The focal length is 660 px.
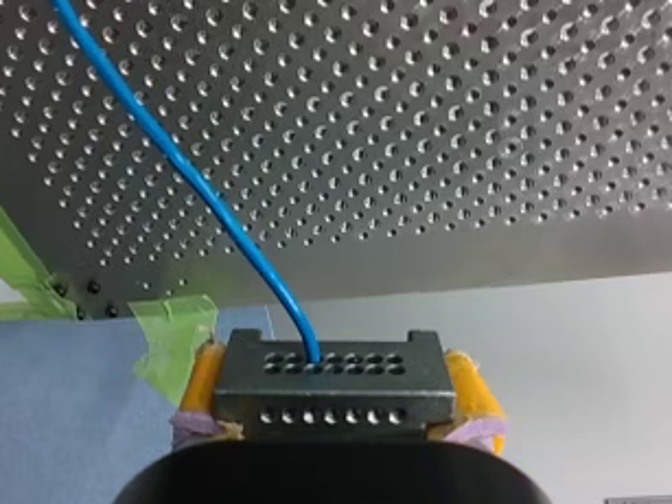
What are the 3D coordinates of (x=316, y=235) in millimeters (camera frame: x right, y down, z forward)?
(-14, -12, 467)

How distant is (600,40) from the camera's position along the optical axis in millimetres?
351

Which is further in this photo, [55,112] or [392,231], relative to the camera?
[392,231]

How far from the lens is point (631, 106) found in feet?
1.241

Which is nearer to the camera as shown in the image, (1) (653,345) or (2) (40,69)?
(2) (40,69)

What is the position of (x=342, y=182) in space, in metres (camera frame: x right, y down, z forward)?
(0.004, -0.045, 0.431)

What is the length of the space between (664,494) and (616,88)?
61.8 cm

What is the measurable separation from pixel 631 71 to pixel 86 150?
32.7 cm

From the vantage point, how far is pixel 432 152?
409mm

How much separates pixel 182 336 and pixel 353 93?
271 millimetres

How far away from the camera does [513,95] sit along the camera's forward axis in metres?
0.377

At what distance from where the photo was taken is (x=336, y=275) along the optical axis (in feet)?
1.628

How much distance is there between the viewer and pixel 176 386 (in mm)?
521

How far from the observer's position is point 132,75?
1.251 feet

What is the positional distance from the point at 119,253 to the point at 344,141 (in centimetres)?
20.0

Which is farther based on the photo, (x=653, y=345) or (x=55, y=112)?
(x=653, y=345)

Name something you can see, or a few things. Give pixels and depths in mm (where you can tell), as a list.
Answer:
- blue cable (189, 174)
- connector (336, 413)
- perforated table (517, 123): 390 mm

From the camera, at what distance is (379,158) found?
0.415m
